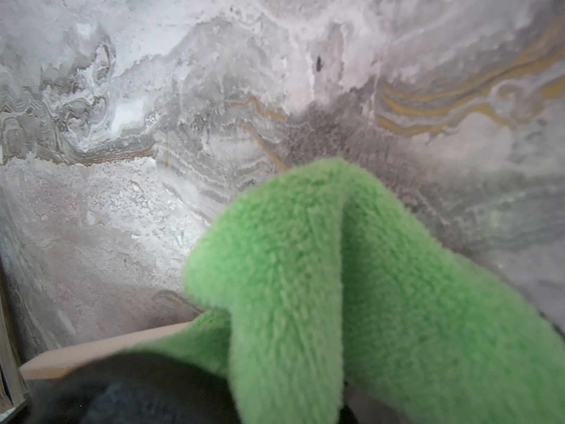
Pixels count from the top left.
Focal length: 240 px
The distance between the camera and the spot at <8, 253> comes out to 26 cm.
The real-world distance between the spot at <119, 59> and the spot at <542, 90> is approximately 19 cm.
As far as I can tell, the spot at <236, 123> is 11 cm from the camera.
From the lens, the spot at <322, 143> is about 9 cm away.
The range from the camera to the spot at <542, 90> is 6 cm.
